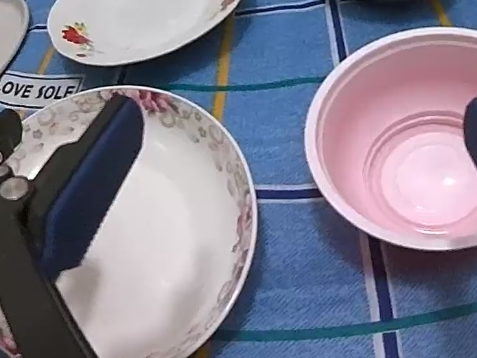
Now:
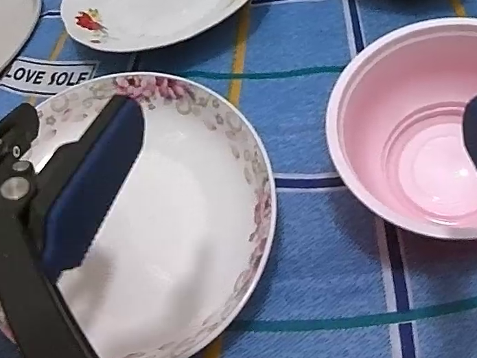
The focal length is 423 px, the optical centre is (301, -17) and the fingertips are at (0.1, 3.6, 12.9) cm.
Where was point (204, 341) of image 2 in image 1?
[189, 350]
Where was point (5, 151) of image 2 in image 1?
out of view
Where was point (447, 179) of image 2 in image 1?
[432, 188]
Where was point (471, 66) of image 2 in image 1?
[453, 75]
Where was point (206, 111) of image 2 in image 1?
[189, 124]
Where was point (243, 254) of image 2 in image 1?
[226, 265]
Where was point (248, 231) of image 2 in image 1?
[231, 242]
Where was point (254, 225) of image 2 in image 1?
[236, 236]
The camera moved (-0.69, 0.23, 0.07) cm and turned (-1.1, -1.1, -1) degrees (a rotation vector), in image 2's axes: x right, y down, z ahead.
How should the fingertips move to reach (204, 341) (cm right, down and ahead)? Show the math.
In image 1: (189, 350)
Lens distortion: too large to triangulate
Depth by eye ≈ 11.0 cm
Right of the camera ≈ -3.5 cm
Down from the camera ≈ 13.0 cm
Offset = (right, down, depth) − fingertips = (-3.5, 13.0, 11.0) − (0.1, 3.6, 12.9) = (-3.6, 9.4, -1.9) cm
Between the fingers? no
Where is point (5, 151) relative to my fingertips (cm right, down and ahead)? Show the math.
In image 1: out of view, so can't triangulate
Depth by eye ≈ 12.7 cm
Right of the camera ≈ -11.7 cm
Down from the camera ≈ 6.6 cm
Offset = (right, down, depth) − fingertips = (-11.7, 6.6, 12.7) − (0.1, 3.6, 12.9) = (-11.8, 3.0, -0.2) cm
Between the fingers? no
